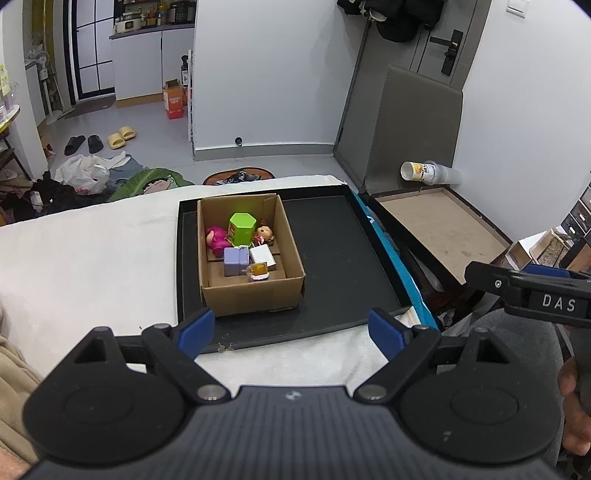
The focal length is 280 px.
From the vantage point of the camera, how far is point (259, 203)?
53.7 cm

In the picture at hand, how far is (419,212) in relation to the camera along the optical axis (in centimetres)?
77.7

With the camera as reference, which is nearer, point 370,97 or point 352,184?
point 370,97

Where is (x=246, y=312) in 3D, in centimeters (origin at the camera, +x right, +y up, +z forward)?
(-7.5, -10.6, 44.1)

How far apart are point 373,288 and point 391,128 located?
21.05 inches

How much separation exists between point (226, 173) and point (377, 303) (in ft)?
4.078

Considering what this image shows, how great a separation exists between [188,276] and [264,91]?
1.296 metres

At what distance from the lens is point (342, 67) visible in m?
1.368

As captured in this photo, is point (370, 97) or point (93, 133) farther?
point (93, 133)

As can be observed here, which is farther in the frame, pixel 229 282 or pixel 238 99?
pixel 238 99

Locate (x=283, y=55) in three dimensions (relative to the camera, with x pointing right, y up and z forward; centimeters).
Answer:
(-4.7, 105.0, 124.0)

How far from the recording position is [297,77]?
4.477ft

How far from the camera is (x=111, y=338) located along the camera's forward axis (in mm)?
75

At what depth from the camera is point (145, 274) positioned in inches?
19.21

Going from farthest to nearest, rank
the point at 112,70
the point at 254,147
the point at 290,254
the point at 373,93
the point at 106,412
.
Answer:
the point at 112,70
the point at 254,147
the point at 373,93
the point at 290,254
the point at 106,412

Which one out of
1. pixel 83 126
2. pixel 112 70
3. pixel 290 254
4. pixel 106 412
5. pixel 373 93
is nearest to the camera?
pixel 106 412

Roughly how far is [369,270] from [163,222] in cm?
47.1

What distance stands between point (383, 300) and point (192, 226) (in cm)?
43.5

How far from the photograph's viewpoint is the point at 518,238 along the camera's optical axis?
698 millimetres

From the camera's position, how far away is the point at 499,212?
764mm

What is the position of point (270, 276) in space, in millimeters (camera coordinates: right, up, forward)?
(-40, -53, 507)

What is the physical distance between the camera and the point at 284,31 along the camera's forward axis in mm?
1129

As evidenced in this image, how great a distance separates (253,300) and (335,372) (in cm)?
18.0
